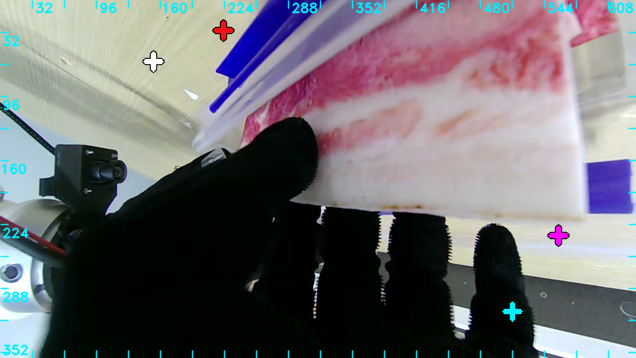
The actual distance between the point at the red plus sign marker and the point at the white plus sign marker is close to 9 centimeters.
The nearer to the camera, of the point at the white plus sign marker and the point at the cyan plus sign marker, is the point at the cyan plus sign marker.
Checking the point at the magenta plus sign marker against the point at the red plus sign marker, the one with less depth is the point at the red plus sign marker.
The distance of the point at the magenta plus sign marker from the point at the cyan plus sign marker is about 25 centimeters.
